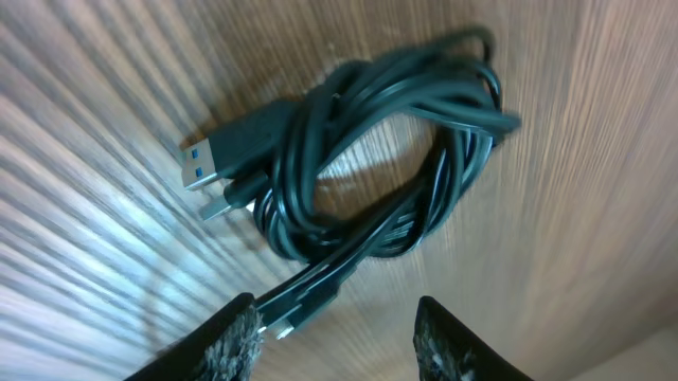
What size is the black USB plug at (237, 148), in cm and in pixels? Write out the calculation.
Physical size ≈ 3.5 cm
Opposite edges: (182, 175), (286, 126)
Size in the image = sqrt((286 - 182)^2 + (175 - 126)^2) = 115 px
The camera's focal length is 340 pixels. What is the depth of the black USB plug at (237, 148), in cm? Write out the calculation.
Distance = focal length * physical size / size in the image = 340 * 3.5 / 115 = 10.3 cm
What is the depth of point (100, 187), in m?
0.103
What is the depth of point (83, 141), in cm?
9.3
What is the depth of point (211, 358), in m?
0.064
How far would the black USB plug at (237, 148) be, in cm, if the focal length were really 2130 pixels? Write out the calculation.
Distance = focal length * physical size / size in the image = 2130 * 3.5 / 115 = 64.8 cm
